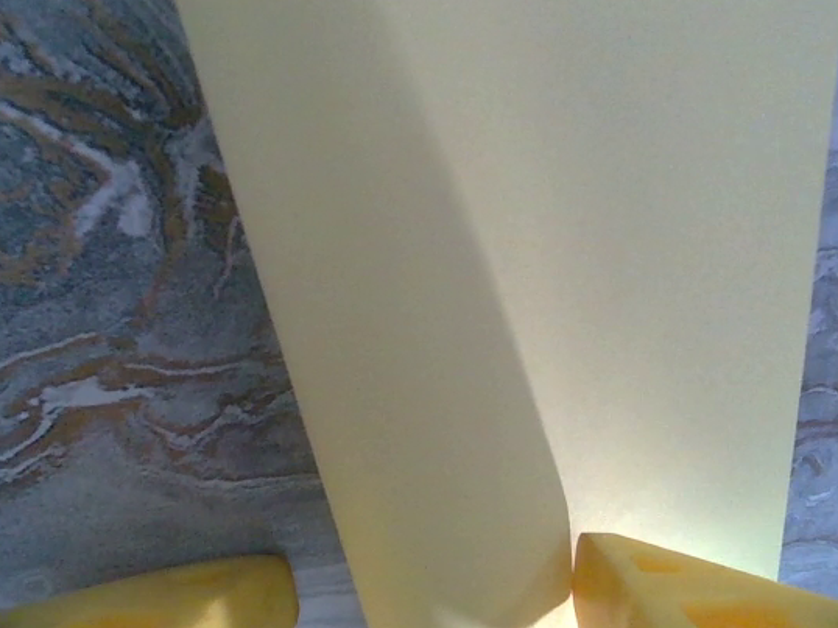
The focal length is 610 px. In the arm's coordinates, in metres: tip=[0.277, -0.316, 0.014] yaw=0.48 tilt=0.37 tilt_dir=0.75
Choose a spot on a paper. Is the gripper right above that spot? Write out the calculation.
Paper: pixel (572, 276)
Where the gripper would land: (415, 566)
Gap right in the picture ≈ 0.024 m
Gap up in the picture ≈ 0.043 m
Picture right, in the arm's axes = (cos(yaw), sin(yaw)) = (cos(0.48), sin(0.48)) = (0.887, 0.462)
Picture up, in the arm's axes = (-sin(yaw), cos(yaw)) = (-0.462, 0.887)
Move = gap right × picture right + gap up × picture up = 0.024 × (0.887, 0.462) + 0.043 × (-0.462, 0.887) = (0.001, 0.049) m
New position = tip + move = (0.277, -0.316) + (0.001, 0.049) = (0.278, -0.267) m
Length of the move = √(0.001² + 0.049²) = 0.049 m
Lined up (within 0.02 m)? 0.049 ≥ 0.02, so no
